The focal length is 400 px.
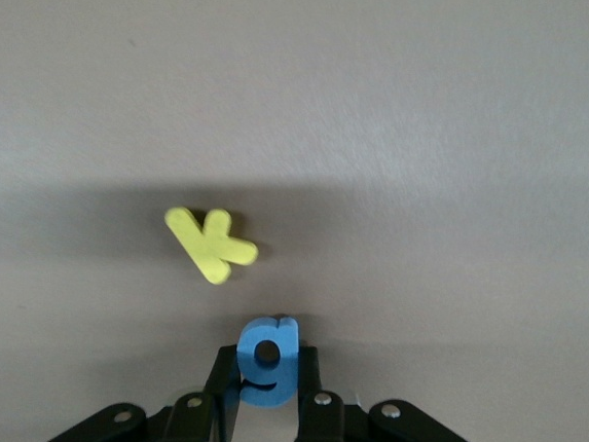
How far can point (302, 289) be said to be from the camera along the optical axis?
0.16 meters

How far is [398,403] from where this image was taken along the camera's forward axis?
4.36 inches

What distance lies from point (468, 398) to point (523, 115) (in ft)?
0.39

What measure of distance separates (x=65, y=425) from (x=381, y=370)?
13.5cm

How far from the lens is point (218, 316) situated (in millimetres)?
162

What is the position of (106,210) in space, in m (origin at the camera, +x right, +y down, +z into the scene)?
(-0.075, -0.004, 0.158)

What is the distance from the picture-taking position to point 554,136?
0.16 metres

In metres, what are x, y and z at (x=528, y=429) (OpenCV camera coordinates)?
(0.100, 0.089, 0.166)

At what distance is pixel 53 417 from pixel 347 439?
132 millimetres

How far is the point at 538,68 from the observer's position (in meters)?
0.15

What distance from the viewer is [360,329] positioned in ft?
0.53

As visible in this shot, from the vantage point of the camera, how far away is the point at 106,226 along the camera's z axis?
159 mm

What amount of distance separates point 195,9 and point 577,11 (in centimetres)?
14.6

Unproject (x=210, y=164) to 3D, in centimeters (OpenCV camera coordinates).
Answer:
(-3.3, -2.2, 15.7)

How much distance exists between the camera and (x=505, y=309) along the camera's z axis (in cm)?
16.2

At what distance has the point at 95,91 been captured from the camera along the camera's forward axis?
0.15 m

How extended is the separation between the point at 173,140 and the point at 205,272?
0.05 metres
